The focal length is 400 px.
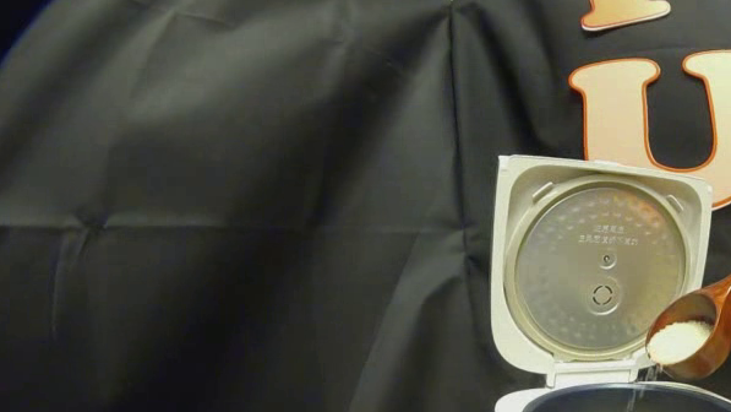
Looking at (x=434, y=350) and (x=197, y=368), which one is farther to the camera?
(x=434, y=350)

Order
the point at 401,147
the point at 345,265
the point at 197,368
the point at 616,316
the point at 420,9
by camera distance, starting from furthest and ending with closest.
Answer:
the point at 420,9 → the point at 401,147 → the point at 345,265 → the point at 197,368 → the point at 616,316

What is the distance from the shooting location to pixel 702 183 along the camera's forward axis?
0.295 meters

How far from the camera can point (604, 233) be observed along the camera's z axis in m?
0.328

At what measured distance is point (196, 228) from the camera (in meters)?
0.495

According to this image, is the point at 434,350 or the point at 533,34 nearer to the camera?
the point at 434,350

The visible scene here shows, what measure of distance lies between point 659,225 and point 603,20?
0.536 meters

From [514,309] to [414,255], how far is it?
33.8 cm

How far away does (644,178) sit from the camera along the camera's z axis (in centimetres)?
30.7

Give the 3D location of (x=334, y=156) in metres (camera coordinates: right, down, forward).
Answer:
(-0.054, -0.092, 0.645)

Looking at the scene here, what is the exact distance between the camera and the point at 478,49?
846 millimetres

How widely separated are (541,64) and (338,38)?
0.408 metres

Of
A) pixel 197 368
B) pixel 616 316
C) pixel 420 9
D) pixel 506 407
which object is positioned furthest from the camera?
pixel 420 9

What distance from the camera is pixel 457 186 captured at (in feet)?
2.497

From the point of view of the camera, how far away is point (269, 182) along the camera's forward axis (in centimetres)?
56.7

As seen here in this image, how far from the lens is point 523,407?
0.280 metres

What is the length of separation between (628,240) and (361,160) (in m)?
0.460

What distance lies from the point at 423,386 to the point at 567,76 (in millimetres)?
697

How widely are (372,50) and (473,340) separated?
66.6 cm

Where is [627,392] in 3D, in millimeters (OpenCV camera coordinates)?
(251, 211, 282)

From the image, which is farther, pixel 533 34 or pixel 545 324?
pixel 533 34

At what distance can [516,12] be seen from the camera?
782mm

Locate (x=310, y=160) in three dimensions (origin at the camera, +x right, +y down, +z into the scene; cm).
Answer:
(-9.0, -8.2, 61.4)
